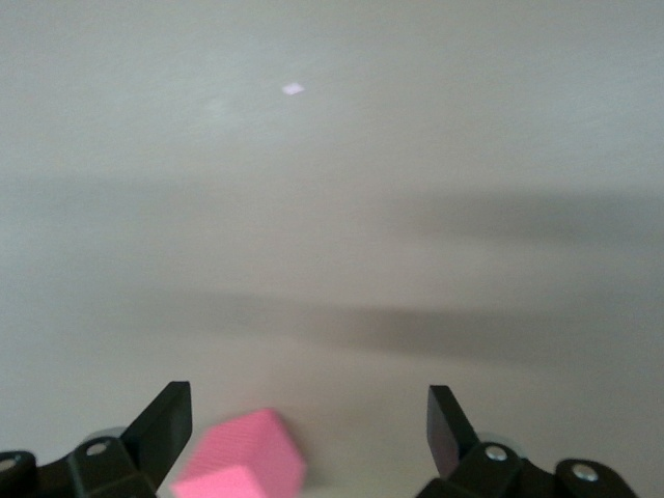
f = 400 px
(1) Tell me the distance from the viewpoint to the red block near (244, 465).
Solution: 10.1 in
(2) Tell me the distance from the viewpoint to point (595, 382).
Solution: 10.8 in
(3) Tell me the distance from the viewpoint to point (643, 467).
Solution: 11.2 in
